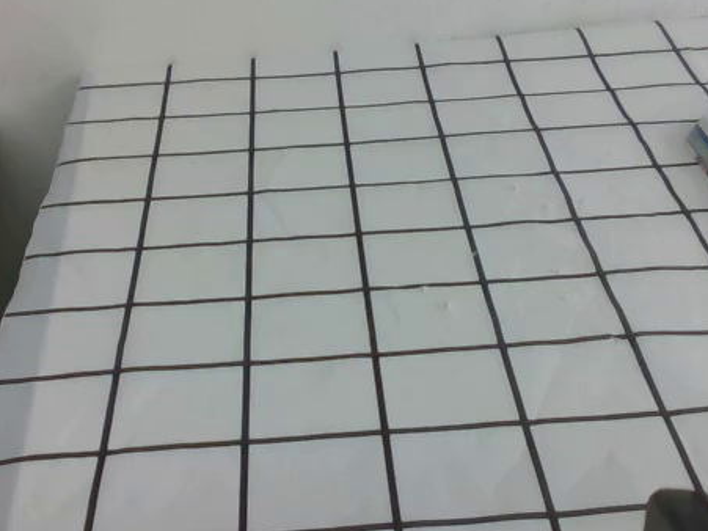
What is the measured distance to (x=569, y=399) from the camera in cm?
34.5

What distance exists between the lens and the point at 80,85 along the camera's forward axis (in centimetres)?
56.6

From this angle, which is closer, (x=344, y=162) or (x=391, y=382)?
(x=391, y=382)

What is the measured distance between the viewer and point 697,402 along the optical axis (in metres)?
0.342

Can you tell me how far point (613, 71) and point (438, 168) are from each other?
146 millimetres

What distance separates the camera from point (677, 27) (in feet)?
1.967

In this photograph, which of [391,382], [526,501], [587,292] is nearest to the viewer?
[526,501]

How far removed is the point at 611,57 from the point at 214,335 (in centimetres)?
31.9

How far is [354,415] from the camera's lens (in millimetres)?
341

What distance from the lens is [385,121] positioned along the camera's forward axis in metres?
0.520

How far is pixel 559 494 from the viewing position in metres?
0.310

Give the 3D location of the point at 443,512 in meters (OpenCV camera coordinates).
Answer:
(0.029, 0.081, 0.305)

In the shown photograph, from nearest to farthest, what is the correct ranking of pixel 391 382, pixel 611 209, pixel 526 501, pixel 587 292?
pixel 526 501 < pixel 391 382 < pixel 587 292 < pixel 611 209

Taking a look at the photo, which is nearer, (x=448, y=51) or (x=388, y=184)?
(x=388, y=184)

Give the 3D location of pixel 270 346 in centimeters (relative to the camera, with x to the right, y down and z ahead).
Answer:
(-3.3, 3.2, 37.3)

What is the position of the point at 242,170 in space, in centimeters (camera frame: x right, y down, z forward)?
(-5.6, -4.8, 48.2)

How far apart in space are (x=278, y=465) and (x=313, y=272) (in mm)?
111

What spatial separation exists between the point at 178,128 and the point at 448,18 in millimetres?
183

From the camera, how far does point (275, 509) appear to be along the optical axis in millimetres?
308

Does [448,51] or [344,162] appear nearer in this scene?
[344,162]

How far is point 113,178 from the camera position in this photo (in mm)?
480

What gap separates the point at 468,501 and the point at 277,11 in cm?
35.8

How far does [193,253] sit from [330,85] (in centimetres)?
17.3
